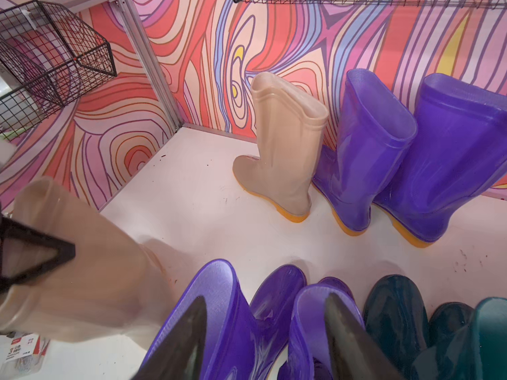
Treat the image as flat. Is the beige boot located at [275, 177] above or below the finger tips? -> above
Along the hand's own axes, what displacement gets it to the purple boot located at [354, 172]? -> 5.4 inches right, 2.7 inches down, 10.6 inches forward
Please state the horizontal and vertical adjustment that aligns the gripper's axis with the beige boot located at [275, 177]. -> 0.5 inches right, 4.5 inches down
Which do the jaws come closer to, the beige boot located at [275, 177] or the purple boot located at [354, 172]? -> the purple boot
